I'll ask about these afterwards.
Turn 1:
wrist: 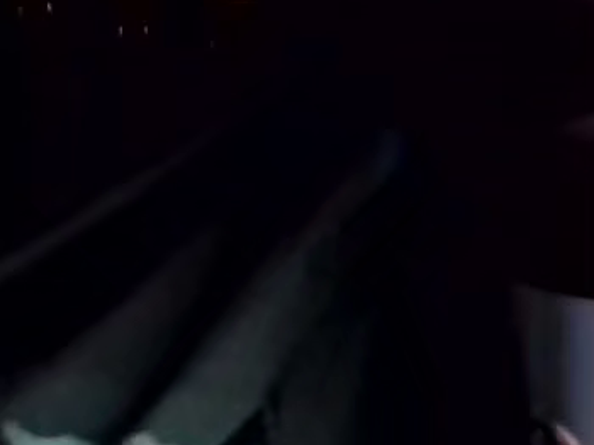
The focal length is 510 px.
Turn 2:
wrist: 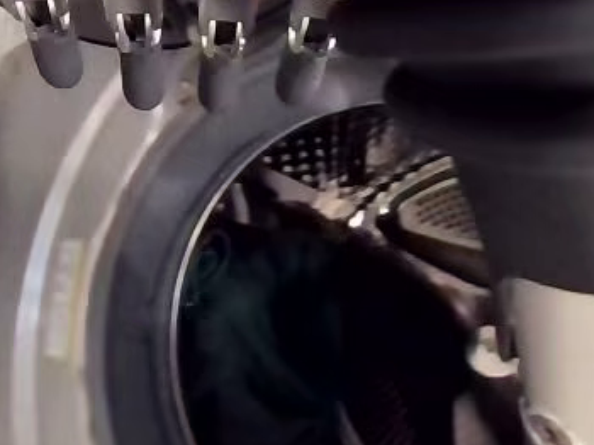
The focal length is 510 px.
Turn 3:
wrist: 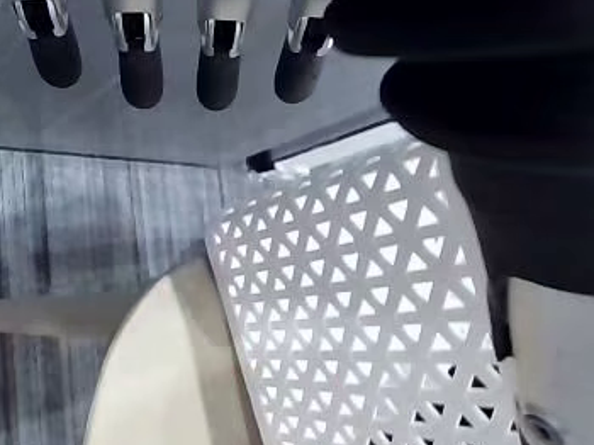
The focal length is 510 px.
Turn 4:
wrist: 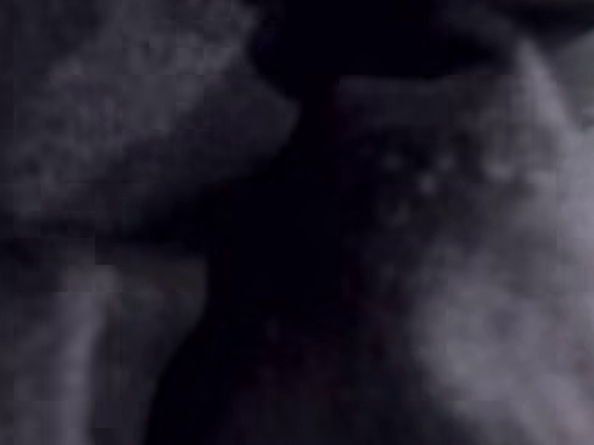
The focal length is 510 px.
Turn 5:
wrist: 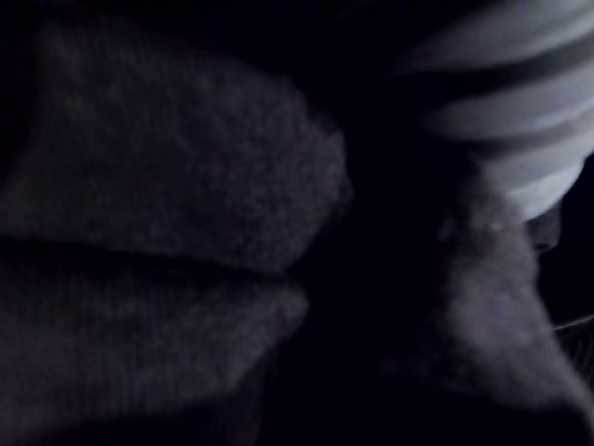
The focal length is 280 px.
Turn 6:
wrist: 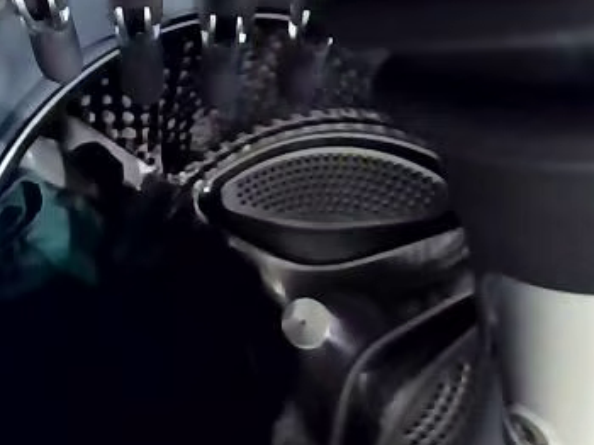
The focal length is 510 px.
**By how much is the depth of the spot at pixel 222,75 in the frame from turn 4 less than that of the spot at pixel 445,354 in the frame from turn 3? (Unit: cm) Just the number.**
11

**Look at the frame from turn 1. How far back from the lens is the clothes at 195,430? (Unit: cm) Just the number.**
9

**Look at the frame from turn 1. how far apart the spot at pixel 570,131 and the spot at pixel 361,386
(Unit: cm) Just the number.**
6

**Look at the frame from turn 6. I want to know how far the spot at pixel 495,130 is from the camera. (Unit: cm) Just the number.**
6

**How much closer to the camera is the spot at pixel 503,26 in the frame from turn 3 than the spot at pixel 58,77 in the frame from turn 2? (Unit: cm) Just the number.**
10

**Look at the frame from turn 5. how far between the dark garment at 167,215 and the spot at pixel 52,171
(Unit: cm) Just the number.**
3

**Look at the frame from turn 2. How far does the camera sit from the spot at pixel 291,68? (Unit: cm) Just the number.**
16

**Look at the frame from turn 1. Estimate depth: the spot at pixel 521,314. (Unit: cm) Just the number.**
7

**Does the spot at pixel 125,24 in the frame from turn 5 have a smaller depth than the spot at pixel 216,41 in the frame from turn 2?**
yes

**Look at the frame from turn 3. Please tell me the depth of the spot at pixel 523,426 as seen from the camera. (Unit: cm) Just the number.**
12

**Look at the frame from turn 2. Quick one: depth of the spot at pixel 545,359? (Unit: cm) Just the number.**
11

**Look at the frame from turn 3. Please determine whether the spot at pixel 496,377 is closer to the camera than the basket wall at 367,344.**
yes

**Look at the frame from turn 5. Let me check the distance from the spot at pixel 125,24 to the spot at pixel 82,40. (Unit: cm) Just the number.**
3

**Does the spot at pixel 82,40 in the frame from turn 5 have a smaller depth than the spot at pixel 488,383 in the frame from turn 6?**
yes

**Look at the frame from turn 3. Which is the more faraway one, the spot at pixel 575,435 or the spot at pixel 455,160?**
spot at pixel 575,435

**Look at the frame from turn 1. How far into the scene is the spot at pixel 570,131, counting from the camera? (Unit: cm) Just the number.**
6

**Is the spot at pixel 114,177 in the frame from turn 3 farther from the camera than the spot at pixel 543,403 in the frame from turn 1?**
yes

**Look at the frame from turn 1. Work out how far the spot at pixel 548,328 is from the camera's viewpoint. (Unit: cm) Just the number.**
7

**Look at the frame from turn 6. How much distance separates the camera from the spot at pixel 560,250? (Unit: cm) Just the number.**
7

